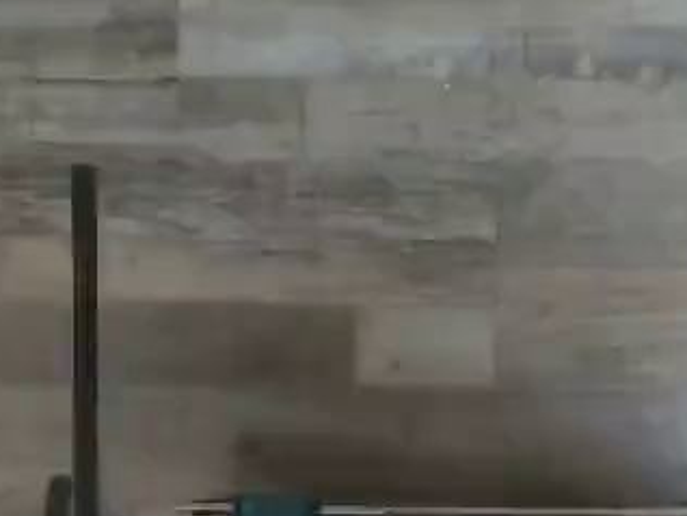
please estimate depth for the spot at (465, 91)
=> approx. 0.998 meters
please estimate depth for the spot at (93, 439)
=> approx. 1.004 meters
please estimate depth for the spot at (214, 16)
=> approx. 1.018 meters
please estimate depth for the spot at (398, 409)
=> approx. 0.985 meters
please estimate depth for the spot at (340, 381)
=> approx. 0.990 meters
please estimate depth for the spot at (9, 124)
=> approx. 1.024 meters
